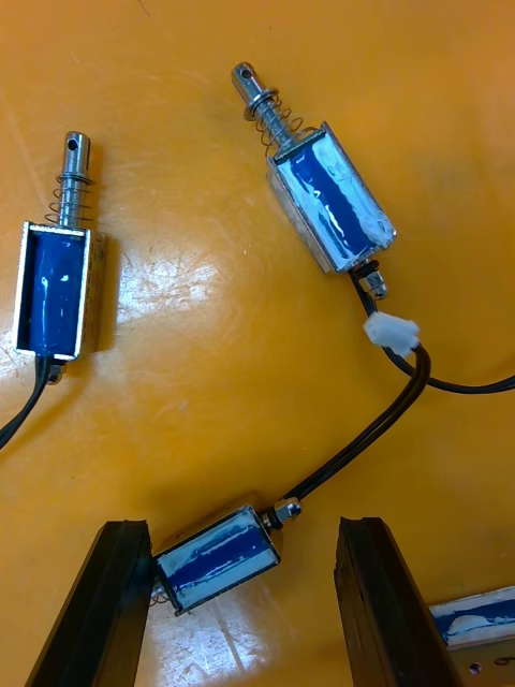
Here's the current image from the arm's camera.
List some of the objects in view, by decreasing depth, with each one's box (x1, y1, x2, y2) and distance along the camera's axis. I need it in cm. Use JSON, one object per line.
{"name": "blue metal solenoid", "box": [13, 131, 104, 383], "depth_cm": 9.6}
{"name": "blue metal solenoid", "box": [232, 62, 396, 299], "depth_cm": 9.2}

